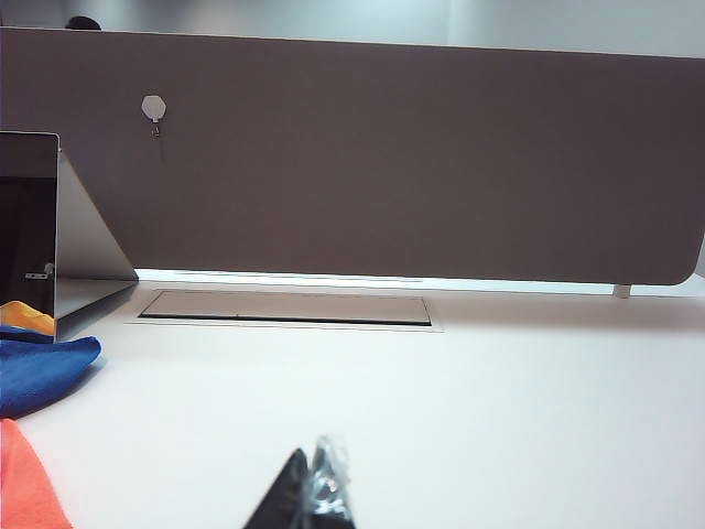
Looking at point <264, 391> and point <497, 149>, the camera sits closer to point <264, 391>.
From the camera's viewpoint, the closer of point <240, 349> and point <414, 177> is point <240, 349>.
A string stretched from point <414, 177> to point <264, 391> would measure 37.0 cm.
From where the picture was taken, point <484, 319> is about 66.2 cm away.
Point <369, 449> sits 40.4 cm from the camera.
From the lens, point <334, 310> is about 67.1 cm away.
The direct distance between point <334, 310> and point <240, 349> works out to 15.5 cm.
